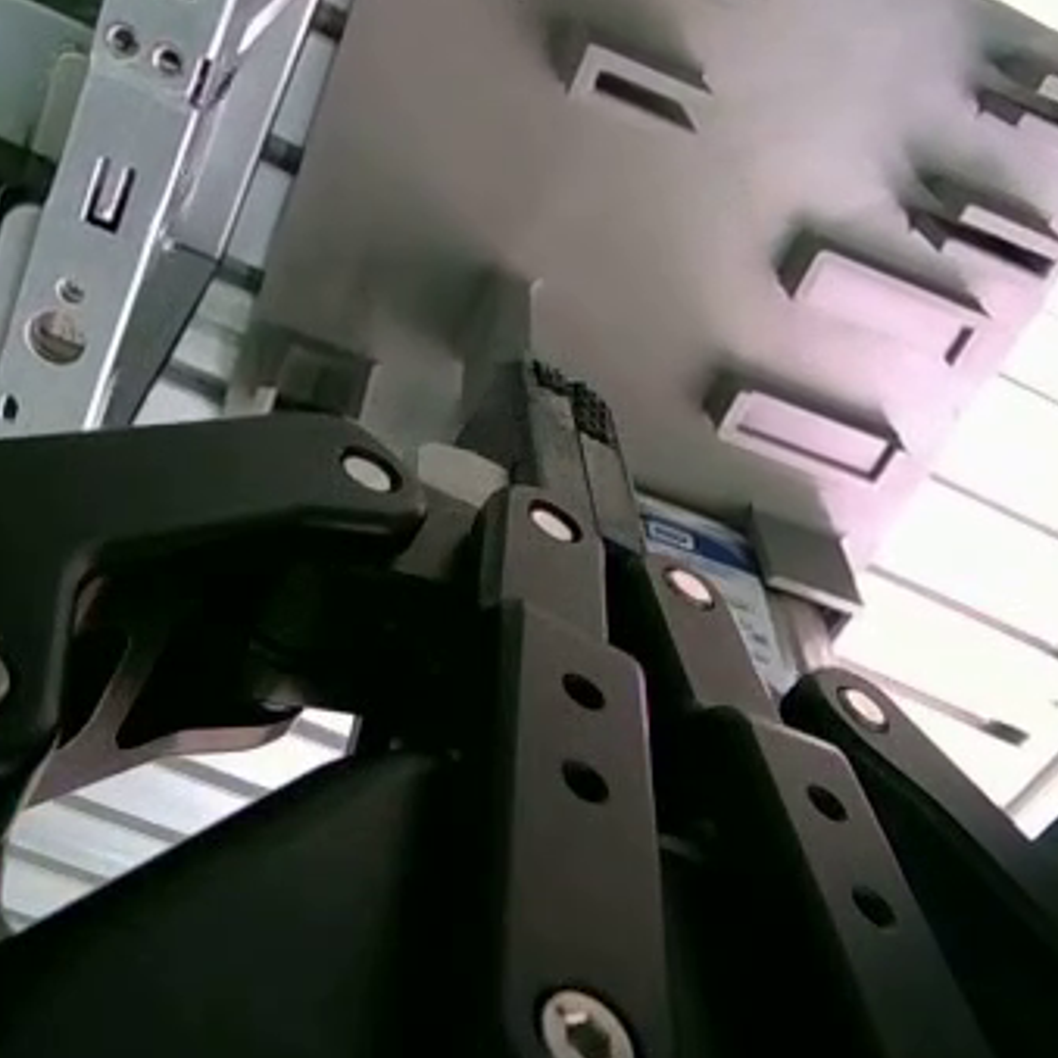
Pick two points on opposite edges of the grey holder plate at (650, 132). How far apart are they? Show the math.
Physical size ≈ 21.4 cm
Edges: (334, 70), (1022, 324)
Apparent size = √((1022 − 334)² + (324 − 70)²) = 733 px
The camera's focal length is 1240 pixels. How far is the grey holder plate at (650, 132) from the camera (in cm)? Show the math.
Distance = focal length × physical size ÷ apparent size = 1240 × 21.4 ÷ 733 = 36.2 cm
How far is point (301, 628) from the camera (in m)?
0.11
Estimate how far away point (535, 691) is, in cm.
9.2
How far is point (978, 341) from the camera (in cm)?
36.6
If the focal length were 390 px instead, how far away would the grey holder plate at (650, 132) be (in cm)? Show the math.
Distance = focal length × physical size ÷ apparent size = 390 × 21.4 ÷ 733 = 11.4 cm
